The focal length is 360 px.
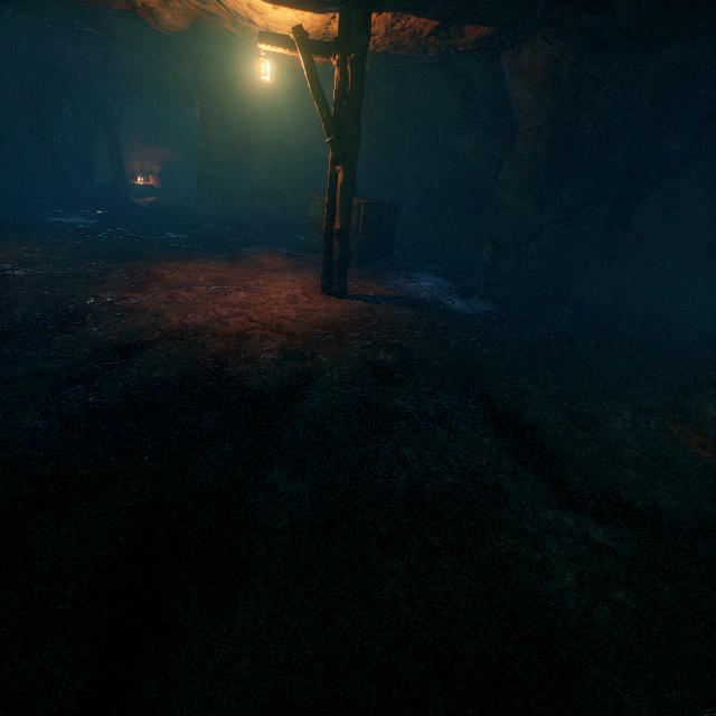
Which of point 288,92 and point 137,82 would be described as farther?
point 137,82

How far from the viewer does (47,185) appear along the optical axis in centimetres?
1303

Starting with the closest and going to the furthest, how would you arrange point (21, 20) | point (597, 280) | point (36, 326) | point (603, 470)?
1. point (603, 470)
2. point (36, 326)
3. point (597, 280)
4. point (21, 20)

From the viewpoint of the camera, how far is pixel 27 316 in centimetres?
522

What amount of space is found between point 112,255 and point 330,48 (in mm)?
6381

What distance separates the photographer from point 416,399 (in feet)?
13.8

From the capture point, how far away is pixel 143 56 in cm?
1168

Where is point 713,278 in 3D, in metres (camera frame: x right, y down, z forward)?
(9.68, -2.18, 9.76)

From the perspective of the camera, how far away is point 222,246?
428 inches

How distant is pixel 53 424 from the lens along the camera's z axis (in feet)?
10.6

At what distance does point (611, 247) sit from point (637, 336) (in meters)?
2.53

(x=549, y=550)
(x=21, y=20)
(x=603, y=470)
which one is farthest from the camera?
(x=21, y=20)

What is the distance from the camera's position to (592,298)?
8.66m

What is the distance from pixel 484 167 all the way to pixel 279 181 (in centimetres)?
777

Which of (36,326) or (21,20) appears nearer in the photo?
(36,326)

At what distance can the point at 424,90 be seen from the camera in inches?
410

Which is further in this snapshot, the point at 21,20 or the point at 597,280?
the point at 21,20

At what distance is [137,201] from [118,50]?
7.49 meters

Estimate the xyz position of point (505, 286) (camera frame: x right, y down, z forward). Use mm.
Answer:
(3374, -1629, 8211)

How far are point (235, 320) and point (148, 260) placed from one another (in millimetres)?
4223

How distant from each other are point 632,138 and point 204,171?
43.5ft

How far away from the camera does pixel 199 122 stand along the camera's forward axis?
521 inches

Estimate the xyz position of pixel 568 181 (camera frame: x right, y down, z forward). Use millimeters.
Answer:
(4466, -3732, 7582)
